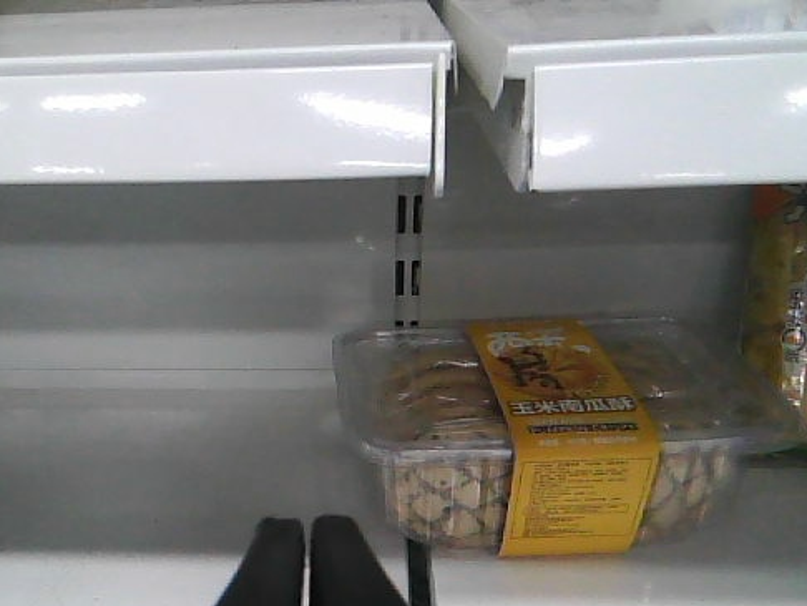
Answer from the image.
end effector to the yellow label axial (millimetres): 264
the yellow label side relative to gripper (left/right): right
